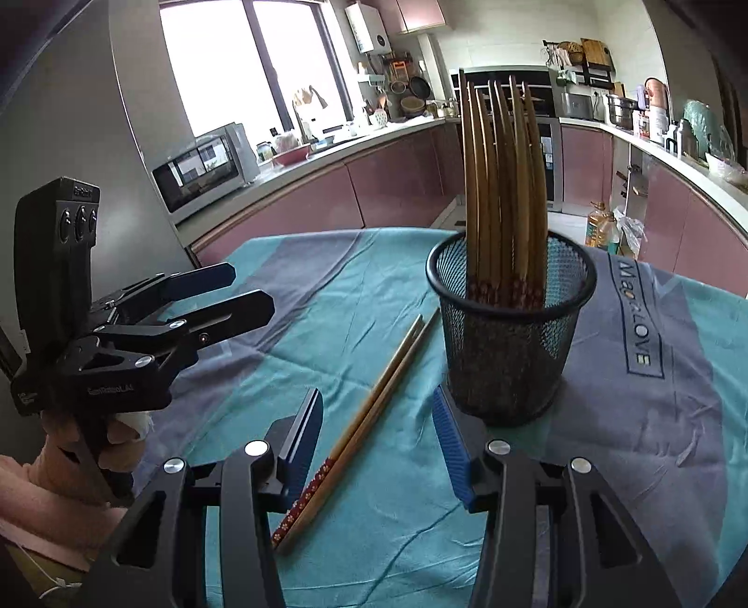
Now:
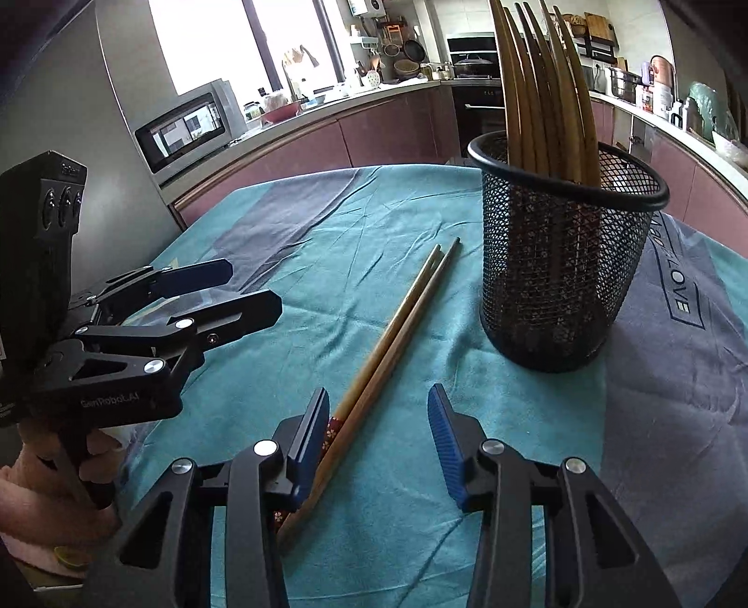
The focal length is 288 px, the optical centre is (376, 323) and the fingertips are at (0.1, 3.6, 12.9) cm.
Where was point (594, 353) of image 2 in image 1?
[540, 411]
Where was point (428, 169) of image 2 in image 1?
[418, 234]
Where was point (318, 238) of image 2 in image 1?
[322, 302]
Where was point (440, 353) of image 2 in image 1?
[412, 410]
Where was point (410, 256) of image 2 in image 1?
[397, 324]
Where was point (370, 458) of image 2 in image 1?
[354, 487]
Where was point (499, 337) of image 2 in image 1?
[458, 400]
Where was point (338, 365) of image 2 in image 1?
[334, 418]
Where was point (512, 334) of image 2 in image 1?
[467, 398]
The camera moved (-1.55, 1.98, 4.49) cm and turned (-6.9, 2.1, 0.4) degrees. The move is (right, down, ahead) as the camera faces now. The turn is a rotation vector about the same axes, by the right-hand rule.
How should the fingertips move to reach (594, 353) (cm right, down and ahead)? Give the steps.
Same point in image 1: (540, 411)
Lens distortion: too large to triangulate
Depth ≈ 11.5 cm
Right of the camera ≈ 11.2 cm
Down from the camera ≈ 1.5 cm
From the fingertips = (right, down, depth) − fingertips = (11.2, 1.5, 11.5) − (0.1, 3.6, 12.9) = (11.1, -2.1, -1.4) cm
Is that point where the fingertips would close? no
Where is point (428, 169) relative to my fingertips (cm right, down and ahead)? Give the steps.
Same point in image 1: (418, 234)
Lens distortion: too large to triangulate
Depth ≈ 28.5 cm
Right of the camera ≈ 5.8 cm
Down from the camera ≈ -17.3 cm
From the fingertips = (right, down, depth) − fingertips = (5.8, -17.3, 28.5) − (0.1, 3.6, 12.9) = (5.7, -20.9, 15.6) cm
Is that point where the fingertips would close? no
